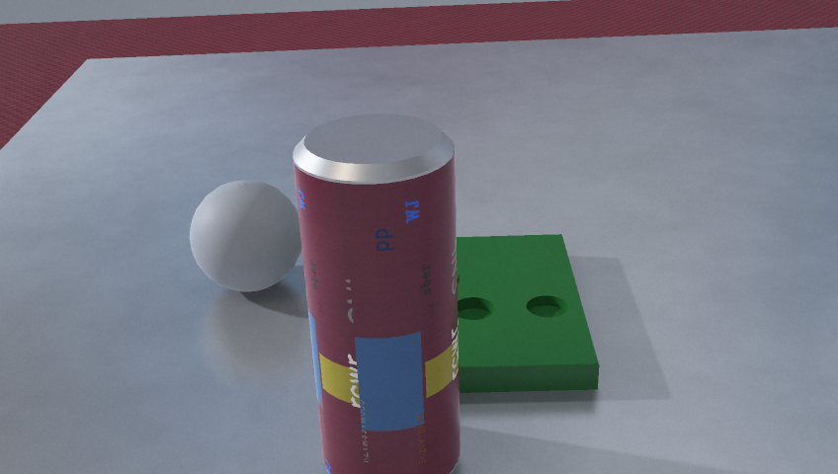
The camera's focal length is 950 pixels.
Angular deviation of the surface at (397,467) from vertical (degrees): 0°
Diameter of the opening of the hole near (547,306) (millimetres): 19 mm
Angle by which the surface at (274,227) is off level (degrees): 63°
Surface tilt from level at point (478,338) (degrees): 0°
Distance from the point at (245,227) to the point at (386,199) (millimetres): 181 mm
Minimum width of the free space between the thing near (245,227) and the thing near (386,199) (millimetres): 105 mm
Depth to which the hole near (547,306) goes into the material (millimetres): 5 mm
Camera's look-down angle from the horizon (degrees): 27°
